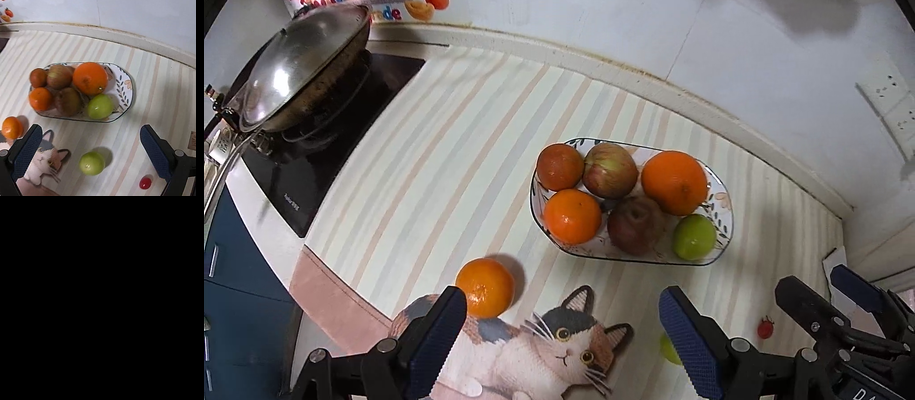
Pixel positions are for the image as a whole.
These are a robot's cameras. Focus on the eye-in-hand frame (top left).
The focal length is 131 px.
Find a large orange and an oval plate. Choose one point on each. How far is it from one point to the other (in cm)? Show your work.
Large orange: at (90, 78), depth ~ 27.5 cm
Oval plate: at (126, 86), depth ~ 31.7 cm
Difference in the image plane ~ 9.1 cm
Depth difference = 31.7 - 27.5 = 4.2 cm
Total distance = sqrt(difference in the image plane**2 + depth difference**2) = sqrt(9.1**2 + 4.2**2) = 10.0 cm
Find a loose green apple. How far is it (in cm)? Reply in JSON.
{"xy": [92, 163], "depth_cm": 22.3}
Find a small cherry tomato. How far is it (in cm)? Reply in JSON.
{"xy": [145, 182], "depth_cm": 21.8}
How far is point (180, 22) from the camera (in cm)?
24.2
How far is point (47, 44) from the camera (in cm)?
44.9
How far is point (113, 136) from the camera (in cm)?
29.0
